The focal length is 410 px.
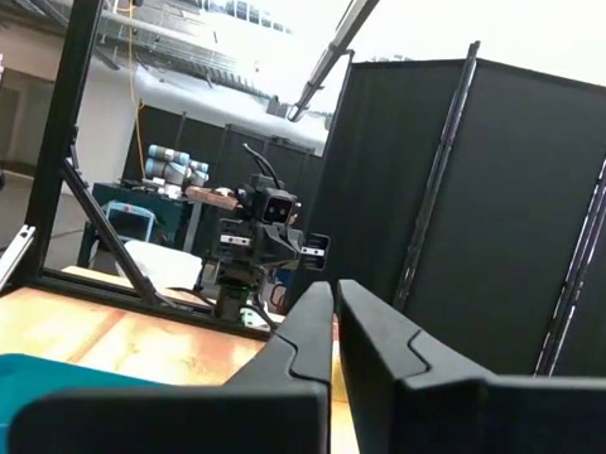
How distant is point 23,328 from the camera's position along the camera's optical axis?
556 millimetres

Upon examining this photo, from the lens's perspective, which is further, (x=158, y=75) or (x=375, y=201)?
(x=158, y=75)

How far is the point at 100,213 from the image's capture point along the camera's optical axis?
0.715 meters

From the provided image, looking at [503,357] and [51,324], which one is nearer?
[51,324]

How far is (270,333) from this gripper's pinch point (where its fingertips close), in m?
0.685

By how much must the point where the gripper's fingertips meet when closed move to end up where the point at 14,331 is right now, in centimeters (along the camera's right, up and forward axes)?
(-40.0, -12.3, 43.2)

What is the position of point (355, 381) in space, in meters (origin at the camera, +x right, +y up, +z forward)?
(0.010, -0.030, 0.081)

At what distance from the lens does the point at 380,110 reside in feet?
5.272

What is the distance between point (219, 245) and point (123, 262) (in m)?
0.235

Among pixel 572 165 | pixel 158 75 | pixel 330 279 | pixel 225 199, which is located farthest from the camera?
pixel 158 75

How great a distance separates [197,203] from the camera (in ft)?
8.862

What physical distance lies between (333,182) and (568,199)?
82.5 centimetres

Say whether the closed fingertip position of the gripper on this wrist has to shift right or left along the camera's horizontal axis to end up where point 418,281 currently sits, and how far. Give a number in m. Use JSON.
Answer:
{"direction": "right", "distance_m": 0.400}

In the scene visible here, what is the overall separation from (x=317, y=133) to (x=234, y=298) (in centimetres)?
398.6

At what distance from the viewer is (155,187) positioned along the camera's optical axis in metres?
2.728

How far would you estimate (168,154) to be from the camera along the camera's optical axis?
2654 millimetres

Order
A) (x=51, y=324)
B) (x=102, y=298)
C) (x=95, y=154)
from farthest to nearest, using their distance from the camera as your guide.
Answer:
1. (x=95, y=154)
2. (x=102, y=298)
3. (x=51, y=324)

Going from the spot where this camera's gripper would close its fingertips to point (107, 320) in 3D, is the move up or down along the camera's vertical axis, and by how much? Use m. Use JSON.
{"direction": "down", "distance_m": 0.135}

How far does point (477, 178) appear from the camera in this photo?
4.638ft

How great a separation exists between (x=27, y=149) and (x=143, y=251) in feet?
9.500

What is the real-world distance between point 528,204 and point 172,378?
128.7cm

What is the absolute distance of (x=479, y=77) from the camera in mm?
1391

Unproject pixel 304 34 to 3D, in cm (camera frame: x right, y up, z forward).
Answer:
(1.3, 166.3, 354.6)

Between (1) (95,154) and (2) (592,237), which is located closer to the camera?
(2) (592,237)

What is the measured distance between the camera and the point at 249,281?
29.64 inches

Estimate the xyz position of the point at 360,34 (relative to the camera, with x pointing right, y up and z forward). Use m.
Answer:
(0.400, 1.350, 2.889)

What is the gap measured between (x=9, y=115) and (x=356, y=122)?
3996mm
